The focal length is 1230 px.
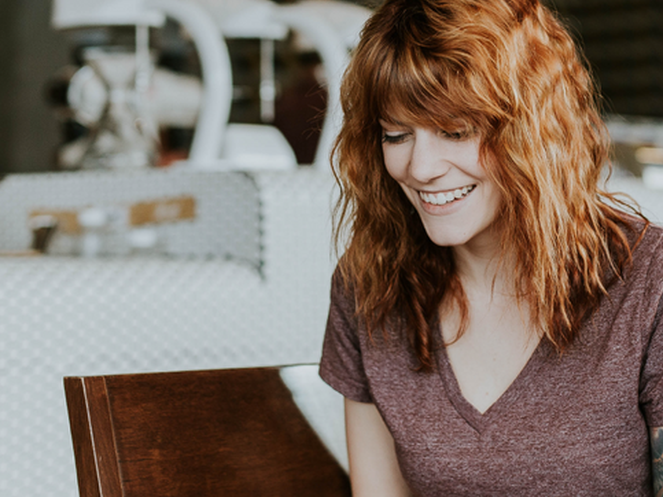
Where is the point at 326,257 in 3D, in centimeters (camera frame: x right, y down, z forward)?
(-1, 1, 159)

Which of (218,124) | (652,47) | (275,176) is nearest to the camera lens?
(275,176)

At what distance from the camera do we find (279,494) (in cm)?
127

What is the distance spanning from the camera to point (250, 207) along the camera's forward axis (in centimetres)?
156

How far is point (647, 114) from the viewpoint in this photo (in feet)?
22.2

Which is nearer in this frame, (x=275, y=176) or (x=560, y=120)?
(x=560, y=120)

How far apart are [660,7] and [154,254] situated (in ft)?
18.3

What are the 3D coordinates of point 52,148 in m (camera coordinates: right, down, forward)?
(-0.92, -0.33, 4.15)

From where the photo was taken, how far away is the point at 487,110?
1121mm

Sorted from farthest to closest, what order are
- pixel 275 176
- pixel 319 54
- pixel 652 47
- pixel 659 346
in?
pixel 652 47 → pixel 319 54 → pixel 275 176 → pixel 659 346

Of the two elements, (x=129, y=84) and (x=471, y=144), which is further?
(x=129, y=84)

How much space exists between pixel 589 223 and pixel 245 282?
494 millimetres

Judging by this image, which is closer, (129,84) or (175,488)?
(175,488)

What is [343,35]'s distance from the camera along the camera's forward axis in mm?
2060

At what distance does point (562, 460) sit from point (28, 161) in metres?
3.23

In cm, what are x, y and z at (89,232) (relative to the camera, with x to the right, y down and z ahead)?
(-34, -2, 177)

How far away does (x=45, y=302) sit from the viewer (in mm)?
1322

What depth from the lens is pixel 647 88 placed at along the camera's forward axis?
6.74 metres

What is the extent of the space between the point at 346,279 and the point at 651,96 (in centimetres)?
577

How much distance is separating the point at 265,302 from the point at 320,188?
164 millimetres

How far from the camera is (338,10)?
2104mm

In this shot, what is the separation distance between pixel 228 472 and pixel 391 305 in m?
0.23

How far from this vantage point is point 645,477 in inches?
45.9
